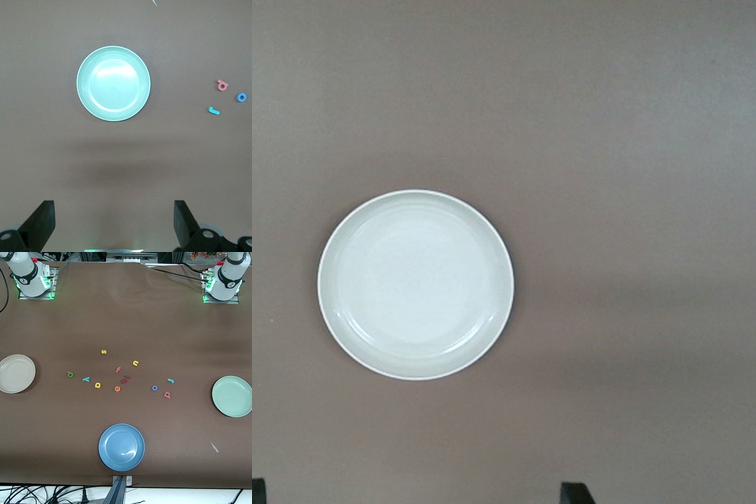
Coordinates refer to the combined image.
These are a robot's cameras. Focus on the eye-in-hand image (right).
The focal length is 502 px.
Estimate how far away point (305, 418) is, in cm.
56.8
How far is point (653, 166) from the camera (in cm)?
50.5
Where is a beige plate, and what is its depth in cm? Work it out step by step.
Pixel: (414, 283)
Endpoints: (317, 285), (515, 285)
Size in pixels = 515 - 317 = 198 px
Actual size ≈ 20.0 cm
Depth = focal length · actual size / size in pixels = 502 · 20.0 / 198 = 50.7 cm
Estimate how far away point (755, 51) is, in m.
0.479
